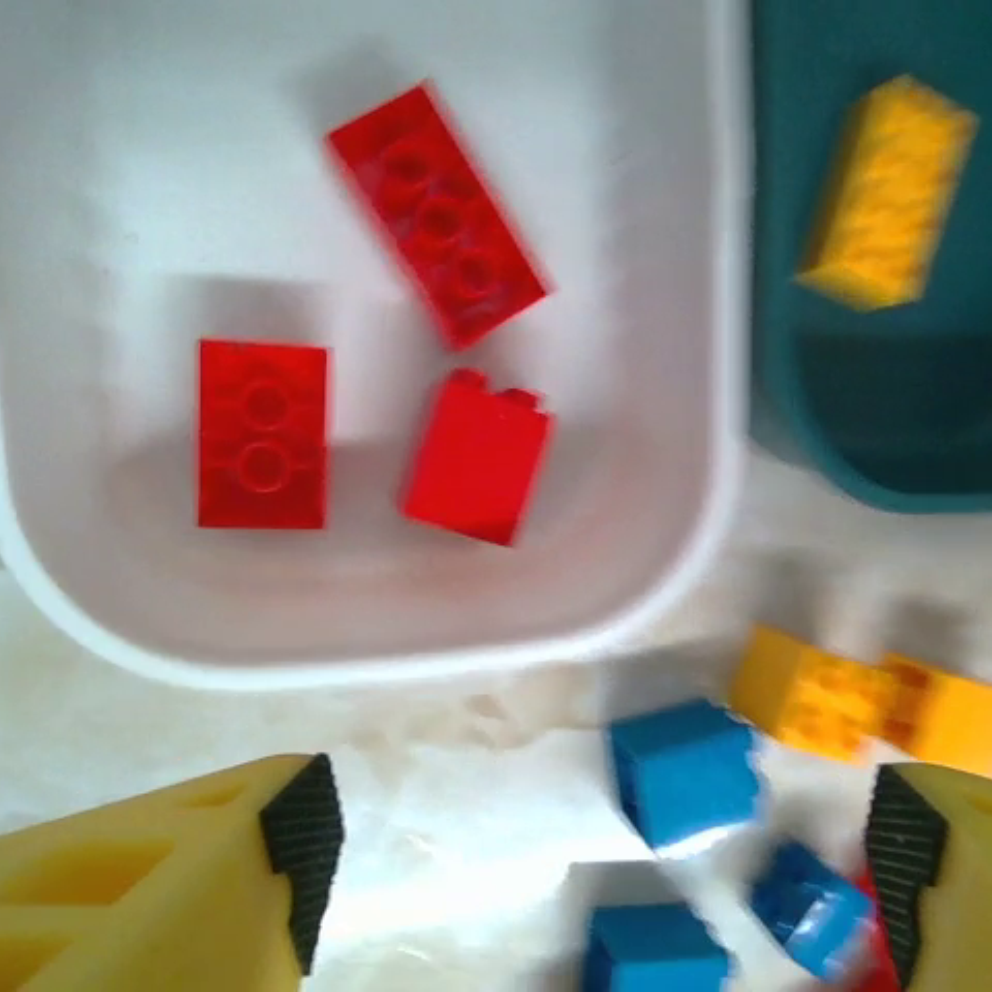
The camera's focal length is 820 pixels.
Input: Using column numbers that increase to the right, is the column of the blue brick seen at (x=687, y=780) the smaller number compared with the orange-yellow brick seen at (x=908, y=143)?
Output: yes
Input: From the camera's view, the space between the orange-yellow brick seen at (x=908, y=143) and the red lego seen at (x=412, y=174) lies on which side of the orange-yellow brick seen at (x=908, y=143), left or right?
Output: left
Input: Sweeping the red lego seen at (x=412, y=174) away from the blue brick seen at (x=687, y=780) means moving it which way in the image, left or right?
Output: left
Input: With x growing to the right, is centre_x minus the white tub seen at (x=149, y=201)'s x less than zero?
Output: no
